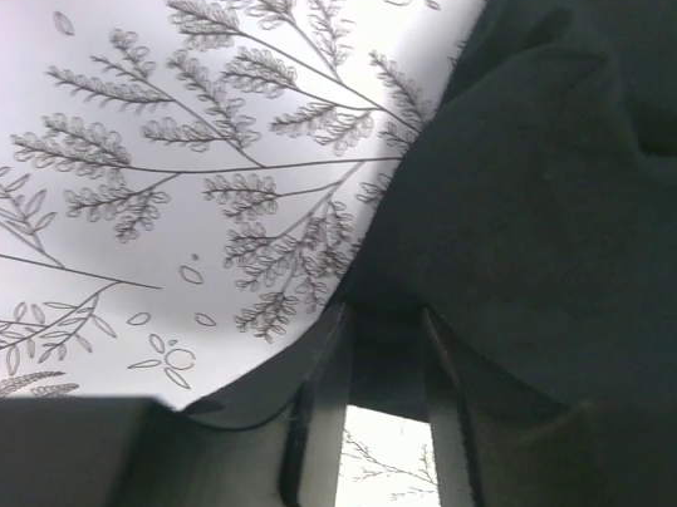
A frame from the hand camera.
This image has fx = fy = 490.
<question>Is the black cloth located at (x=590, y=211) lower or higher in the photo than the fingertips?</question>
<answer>The black cloth located at (x=590, y=211) is higher in the photo.</answer>
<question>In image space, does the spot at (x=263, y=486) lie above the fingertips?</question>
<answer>No.</answer>
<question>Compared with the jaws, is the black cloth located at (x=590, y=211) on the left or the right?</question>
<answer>To line up with the black cloth located at (x=590, y=211), the gripper must shift right.</answer>
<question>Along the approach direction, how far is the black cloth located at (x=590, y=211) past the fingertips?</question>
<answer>The approach-axis offset between the TCP and the black cloth located at (x=590, y=211) is 2.6 cm.</answer>
